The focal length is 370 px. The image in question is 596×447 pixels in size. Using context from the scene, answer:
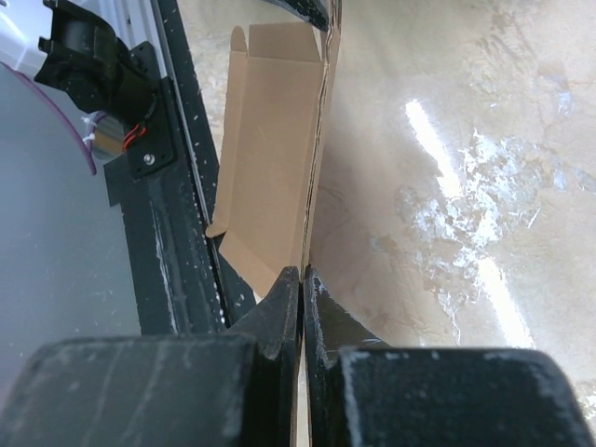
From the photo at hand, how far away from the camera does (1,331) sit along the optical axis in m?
0.51

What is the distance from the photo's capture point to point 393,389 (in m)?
0.03

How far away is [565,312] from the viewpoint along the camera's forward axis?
0.966 ft

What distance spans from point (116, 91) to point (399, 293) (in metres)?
0.39

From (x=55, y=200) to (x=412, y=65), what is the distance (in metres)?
0.51

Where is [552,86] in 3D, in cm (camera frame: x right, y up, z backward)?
(22.5, 13.0, -32.9)

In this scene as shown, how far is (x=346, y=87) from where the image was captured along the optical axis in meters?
0.40

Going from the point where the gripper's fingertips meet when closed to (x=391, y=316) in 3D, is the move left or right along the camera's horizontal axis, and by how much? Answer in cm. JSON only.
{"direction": "right", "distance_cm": 8.2}

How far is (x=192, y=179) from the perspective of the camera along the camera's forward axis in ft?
1.49

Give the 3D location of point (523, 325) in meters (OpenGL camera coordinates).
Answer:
(0.183, -0.081, -0.303)

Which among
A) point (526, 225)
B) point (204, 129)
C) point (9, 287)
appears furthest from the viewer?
point (9, 287)

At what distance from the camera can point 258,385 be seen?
0.04 meters

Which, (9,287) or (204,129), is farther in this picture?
(9,287)

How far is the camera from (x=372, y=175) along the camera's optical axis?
1.226ft

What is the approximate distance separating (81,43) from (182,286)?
273 millimetres

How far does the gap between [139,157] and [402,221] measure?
0.35 metres

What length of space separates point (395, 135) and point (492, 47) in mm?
124

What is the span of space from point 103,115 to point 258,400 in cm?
57.8

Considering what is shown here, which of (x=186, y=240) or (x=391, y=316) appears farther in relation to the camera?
(x=186, y=240)

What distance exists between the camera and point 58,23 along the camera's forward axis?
353mm

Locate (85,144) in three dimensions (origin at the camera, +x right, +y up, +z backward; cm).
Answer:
(-31.6, 12.1, -52.0)

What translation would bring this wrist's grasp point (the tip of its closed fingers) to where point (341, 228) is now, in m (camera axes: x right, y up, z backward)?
(0.038, 0.018, -0.226)

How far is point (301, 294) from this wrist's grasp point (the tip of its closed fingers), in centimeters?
3.6

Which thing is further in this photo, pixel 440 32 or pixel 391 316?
pixel 440 32

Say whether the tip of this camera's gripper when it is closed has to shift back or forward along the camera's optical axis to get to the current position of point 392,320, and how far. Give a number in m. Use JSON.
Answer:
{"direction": "forward", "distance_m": 0.192}

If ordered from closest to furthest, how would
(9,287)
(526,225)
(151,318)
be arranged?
1. (526,225)
2. (151,318)
3. (9,287)

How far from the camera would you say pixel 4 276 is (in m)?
0.53
